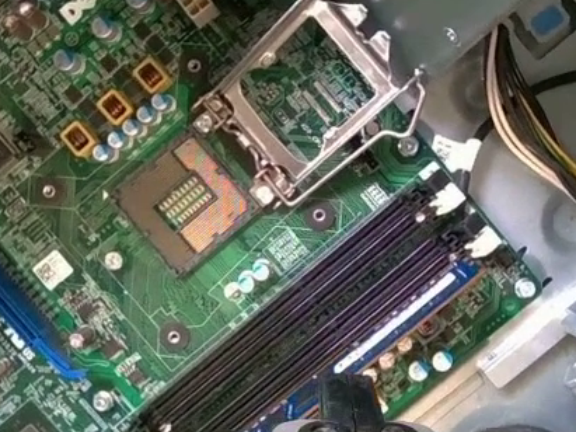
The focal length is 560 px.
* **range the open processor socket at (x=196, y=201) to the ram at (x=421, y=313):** 9.4 centimetres
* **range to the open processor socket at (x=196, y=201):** 21.6 centimetres
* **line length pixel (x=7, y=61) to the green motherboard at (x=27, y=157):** 3.8 centimetres
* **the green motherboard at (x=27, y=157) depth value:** 21.8 centimetres
